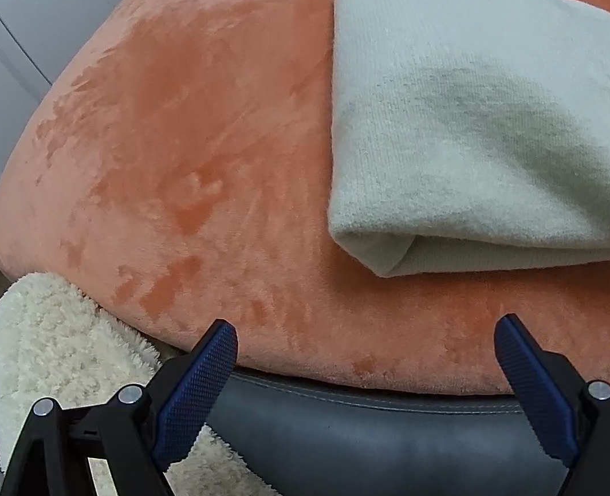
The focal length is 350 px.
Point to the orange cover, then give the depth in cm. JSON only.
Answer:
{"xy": [193, 106], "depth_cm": 26.3}

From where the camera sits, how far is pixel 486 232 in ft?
0.45

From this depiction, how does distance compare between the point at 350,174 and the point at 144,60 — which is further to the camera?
the point at 144,60

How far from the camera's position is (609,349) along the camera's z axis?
145mm

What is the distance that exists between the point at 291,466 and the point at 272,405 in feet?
0.13

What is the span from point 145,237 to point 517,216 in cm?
22.2

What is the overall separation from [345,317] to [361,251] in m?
0.05

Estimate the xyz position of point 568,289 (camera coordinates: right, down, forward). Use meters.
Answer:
(0.151, 0.028, 0.162)

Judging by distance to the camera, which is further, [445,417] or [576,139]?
[445,417]

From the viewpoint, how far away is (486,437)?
0.16 meters

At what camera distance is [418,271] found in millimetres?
175

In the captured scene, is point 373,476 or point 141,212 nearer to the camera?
point 373,476

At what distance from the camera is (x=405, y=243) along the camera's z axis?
159mm

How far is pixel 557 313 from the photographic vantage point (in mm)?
161

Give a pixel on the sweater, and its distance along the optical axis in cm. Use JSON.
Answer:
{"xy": [502, 124], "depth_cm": 13.0}

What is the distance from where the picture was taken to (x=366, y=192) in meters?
0.14

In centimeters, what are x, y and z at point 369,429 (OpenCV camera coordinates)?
(3.2, 10.3, 17.7)

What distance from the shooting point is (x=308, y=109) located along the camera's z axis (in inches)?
9.46

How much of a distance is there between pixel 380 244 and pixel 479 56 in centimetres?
10.1
